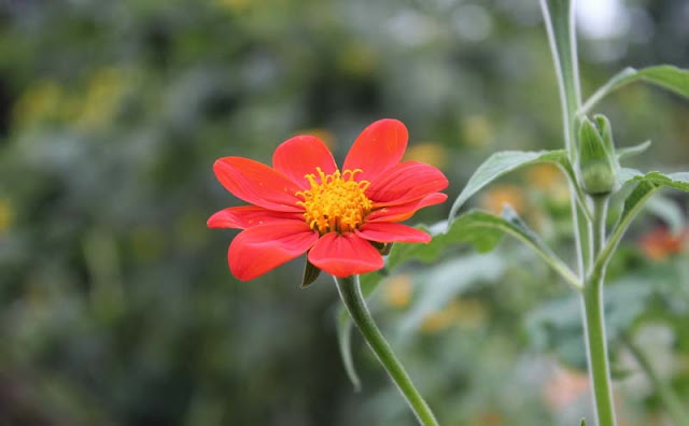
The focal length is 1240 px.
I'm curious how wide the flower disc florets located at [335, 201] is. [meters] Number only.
0.022
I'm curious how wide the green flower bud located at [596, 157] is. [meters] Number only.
0.011
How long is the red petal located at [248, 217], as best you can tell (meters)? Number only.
0.027
